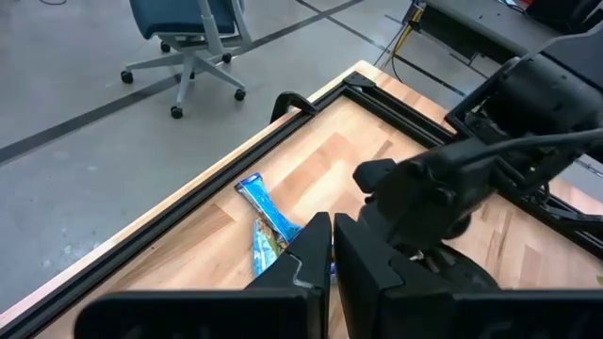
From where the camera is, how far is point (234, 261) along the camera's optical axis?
1.281ft

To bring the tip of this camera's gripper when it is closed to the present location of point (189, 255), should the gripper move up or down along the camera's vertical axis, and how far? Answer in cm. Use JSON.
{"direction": "down", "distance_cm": 8.5}

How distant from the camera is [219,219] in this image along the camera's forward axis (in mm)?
421

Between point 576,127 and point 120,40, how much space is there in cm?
235.4

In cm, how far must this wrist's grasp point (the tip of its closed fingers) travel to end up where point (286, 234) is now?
29.8

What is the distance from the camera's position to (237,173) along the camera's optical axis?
0.47 m

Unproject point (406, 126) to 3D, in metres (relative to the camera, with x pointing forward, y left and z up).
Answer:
(0.640, -0.215, 0.096)

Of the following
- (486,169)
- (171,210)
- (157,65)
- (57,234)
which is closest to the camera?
(486,169)

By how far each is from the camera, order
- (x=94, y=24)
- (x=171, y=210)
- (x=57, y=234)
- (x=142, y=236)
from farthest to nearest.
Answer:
(x=94, y=24) > (x=57, y=234) > (x=171, y=210) > (x=142, y=236)

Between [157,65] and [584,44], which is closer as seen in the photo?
[584,44]

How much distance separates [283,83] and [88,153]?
3.896ft

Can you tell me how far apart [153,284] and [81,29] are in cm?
224.6

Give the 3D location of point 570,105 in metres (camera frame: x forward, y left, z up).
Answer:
(0.200, -0.176, 0.044)

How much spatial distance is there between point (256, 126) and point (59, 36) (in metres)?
1.34

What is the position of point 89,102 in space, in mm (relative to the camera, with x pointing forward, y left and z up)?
(1574, 1115, 366)

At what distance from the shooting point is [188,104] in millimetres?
1725

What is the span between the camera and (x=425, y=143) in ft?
2.07

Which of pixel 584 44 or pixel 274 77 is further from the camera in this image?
pixel 274 77

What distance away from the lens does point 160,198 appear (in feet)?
4.38

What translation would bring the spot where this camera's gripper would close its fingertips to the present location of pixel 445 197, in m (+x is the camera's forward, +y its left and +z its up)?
(0.092, -0.083, 0.003)

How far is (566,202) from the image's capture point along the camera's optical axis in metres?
0.60

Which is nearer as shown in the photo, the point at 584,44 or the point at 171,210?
the point at 584,44

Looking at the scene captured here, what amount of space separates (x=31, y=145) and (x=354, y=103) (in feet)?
4.90

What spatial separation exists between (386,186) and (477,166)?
64 mm

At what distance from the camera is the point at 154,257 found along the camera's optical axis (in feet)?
1.21

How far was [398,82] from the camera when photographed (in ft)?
2.52

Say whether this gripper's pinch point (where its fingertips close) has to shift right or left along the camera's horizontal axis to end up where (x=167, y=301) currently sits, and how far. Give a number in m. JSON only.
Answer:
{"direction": "left", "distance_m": 0.026}
